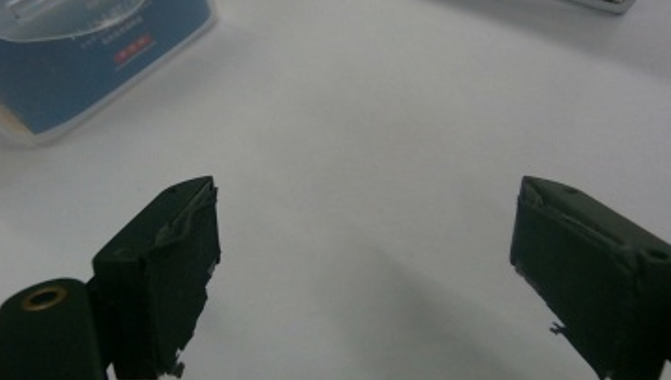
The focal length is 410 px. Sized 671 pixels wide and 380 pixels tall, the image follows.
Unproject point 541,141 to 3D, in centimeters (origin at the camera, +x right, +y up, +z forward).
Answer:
(8.7, 2.1, 17.2)

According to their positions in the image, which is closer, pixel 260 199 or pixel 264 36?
pixel 260 199

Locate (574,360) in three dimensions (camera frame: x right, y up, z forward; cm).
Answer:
(7.6, -5.4, 13.2)

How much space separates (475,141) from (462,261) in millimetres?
55

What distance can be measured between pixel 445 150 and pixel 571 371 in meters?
0.089

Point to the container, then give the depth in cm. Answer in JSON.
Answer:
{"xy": [75, 38], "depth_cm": 16.5}

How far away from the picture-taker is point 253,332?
0.137 m

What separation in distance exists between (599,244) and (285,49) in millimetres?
171

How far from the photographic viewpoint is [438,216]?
15.7 cm

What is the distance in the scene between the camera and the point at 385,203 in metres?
0.160

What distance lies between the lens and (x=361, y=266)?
0.484 ft

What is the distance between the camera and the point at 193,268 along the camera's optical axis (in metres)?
0.080

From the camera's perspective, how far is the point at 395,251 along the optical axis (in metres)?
0.150

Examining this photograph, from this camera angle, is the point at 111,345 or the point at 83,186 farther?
the point at 83,186

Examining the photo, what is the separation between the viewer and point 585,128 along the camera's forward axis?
0.573 ft

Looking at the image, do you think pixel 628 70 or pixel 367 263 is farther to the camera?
pixel 628 70

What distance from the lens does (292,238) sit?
0.153 meters

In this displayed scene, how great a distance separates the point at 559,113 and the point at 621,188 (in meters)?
0.040
